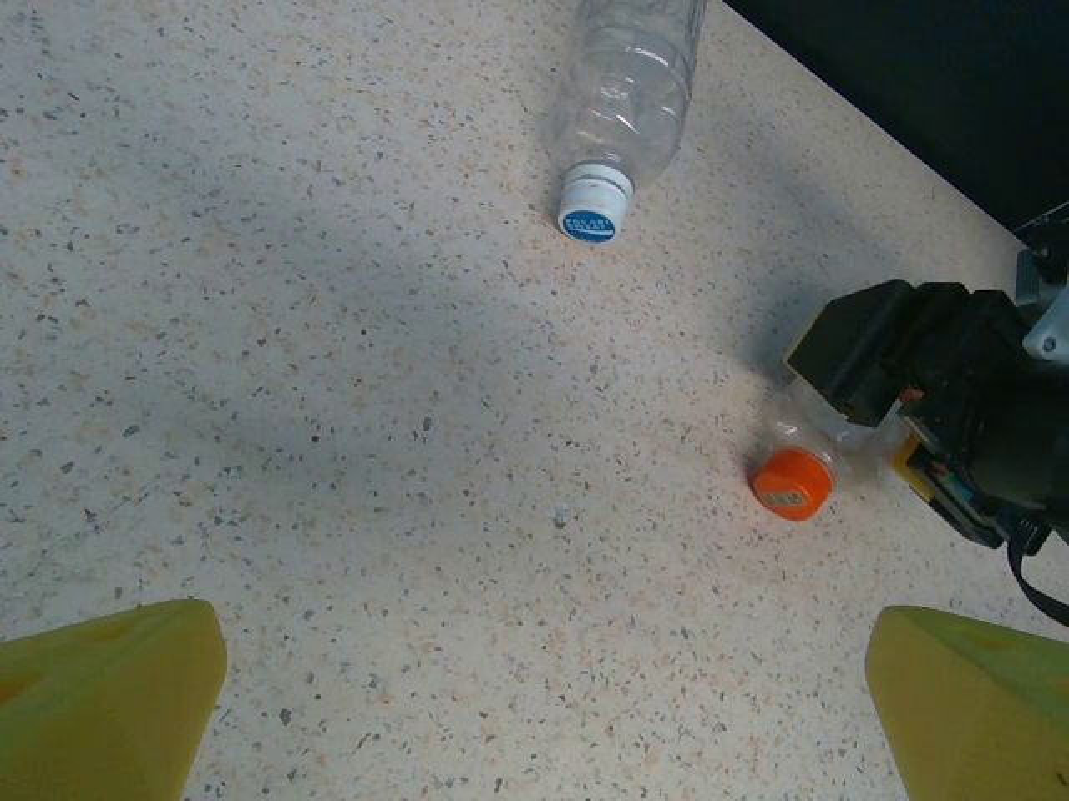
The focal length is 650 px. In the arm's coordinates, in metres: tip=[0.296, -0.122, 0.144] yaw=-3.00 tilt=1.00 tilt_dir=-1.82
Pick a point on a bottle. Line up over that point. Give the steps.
Bottle: at (625, 87)
Spot straight below the gripper: (323, 662)
Offset right in the image ~ 0.084 m
Offset up in the image ~ 0.235 m
Image right, in the arm's axes = (cos(yaw), sin(yaw)) = (cos(-3.00), sin(-3.00)) = (-0.990, -0.141)
Image up, in the arm's axes = (-sin(yaw), cos(yaw)) = (0.141, -0.990)
Move = offset right * image right + offset up * image up = 0.084 * (-0.990, -0.141) + 0.235 * (0.141, -0.990) = (-0.050, -0.244) m
New position = tip + move = (0.296, -0.122) + (-0.050, -0.244) = (0.246, -0.366) m
Distance to move = sqrt((-0.050)**2 + (-0.244)**2) = 0.249 m
Lined up already (within 0.02 m)? 0.249 >= 0.02, so no
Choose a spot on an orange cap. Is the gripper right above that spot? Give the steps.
Orange cap: at (792, 484)
Spot straight below the gripper: (323, 662)
Offset right in the image ~ 0.187 m
Offset up in the image ~ 0.078 m
Image right, in the arm's axes = (cos(yaw), sin(yaw)) = (cos(-3.00), sin(-3.00)) = (-0.990, -0.141)
Image up, in the arm's axes = (-sin(yaw), cos(yaw)) = (0.141, -0.990)
Move = offset right * image right + offset up * image up = 0.187 * (-0.990, -0.141) + 0.078 * (0.141, -0.990) = (-0.174, -0.104) m
New position = tip + move = (0.296, -0.122) + (-0.174, -0.104) = (0.122, -0.226) m
Distance to move = sqrt((-0.174)**2 + (-0.104)**2) = 0.203 m
Lined up (within 0.02 m)? 0.203 >= 0.02, so no
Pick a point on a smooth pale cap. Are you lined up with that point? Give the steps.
Smooth pale cap: at (595, 196)
Spot straight below the gripper: (323, 662)
Offset right in the image ~ 0.082 m
Offset up in the image ~ 0.190 m
Image right, in the arm's axes = (cos(yaw), sin(yaw)) = (cos(-3.00), sin(-3.00)) = (-0.990, -0.141)
Image up, in the arm's axes = (-sin(yaw), cos(yaw)) = (0.141, -0.990)
Move = offset right * image right + offset up * image up = 0.082 * (-0.990, -0.141) + 0.190 * (0.141, -0.990) = (-0.054, -0.200) m
New position = tip + move = (0.296, -0.122) + (-0.054, -0.200) = (0.242, -0.322) m
Distance to move = sqrt((-0.054)**2 + (-0.200)**2) = 0.207 m
Lined up (within 0.02 m)? 0.207 >= 0.02, so no
